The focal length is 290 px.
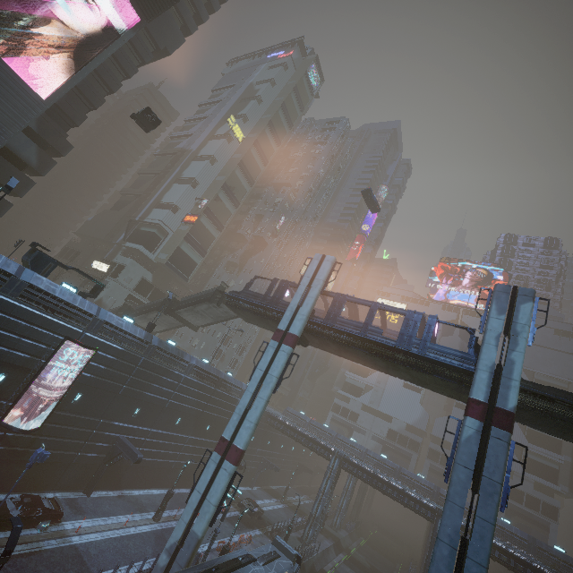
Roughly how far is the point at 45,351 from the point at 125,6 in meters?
52.1

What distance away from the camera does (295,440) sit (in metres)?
44.7

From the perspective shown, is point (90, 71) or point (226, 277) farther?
point (226, 277)

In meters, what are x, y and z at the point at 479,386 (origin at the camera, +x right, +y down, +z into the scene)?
(11.22, 5.80, 16.66)

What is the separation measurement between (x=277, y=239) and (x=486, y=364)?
167 ft

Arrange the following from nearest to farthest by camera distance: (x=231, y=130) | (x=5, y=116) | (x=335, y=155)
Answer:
(x=5, y=116)
(x=231, y=130)
(x=335, y=155)

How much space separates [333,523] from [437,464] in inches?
1300

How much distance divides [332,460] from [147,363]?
97.3ft

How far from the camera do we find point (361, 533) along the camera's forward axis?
58.6 metres

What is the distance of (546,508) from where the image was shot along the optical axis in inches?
2270

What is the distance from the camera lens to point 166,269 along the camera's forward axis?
48344 mm

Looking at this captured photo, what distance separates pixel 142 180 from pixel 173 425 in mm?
49949

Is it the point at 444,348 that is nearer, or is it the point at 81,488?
the point at 444,348

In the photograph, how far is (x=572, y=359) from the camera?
6800 cm

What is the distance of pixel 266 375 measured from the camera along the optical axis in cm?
2236

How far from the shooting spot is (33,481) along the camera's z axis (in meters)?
21.9

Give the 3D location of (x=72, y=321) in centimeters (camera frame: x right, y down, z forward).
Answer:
(-1649, 272, 2203)

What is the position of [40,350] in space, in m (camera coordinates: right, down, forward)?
(-17.52, 4.56, 20.42)

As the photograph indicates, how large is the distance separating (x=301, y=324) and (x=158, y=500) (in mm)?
25077

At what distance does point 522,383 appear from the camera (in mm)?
16953

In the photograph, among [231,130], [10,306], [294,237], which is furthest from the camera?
[294,237]

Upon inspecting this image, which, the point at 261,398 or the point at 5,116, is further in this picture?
the point at 5,116

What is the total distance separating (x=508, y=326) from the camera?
691 inches
